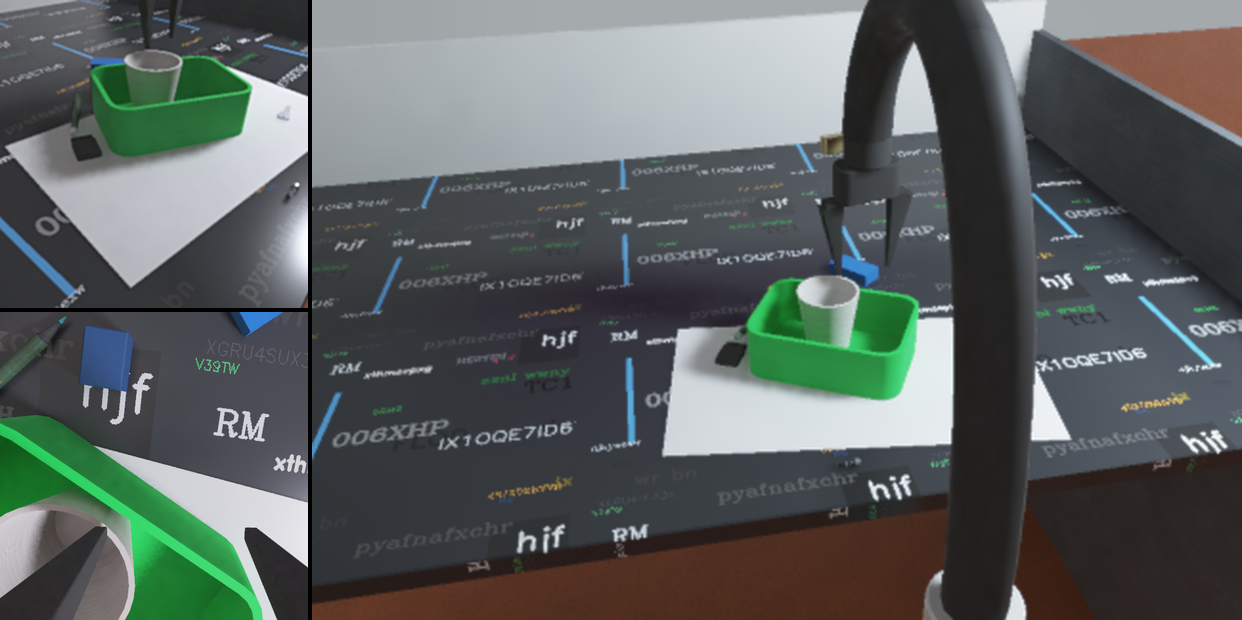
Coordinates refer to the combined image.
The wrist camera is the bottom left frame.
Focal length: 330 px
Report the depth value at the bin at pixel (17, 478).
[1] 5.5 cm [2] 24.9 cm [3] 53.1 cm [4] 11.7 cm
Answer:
2
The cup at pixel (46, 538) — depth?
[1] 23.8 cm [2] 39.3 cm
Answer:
1
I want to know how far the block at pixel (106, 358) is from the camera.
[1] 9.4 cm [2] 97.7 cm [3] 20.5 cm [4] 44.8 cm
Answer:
3
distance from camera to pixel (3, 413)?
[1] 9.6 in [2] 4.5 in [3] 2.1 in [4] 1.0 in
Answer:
1
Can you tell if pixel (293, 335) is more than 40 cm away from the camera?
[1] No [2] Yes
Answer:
1
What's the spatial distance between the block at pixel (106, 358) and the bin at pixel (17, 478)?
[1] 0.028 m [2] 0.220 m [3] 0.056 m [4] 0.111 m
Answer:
4
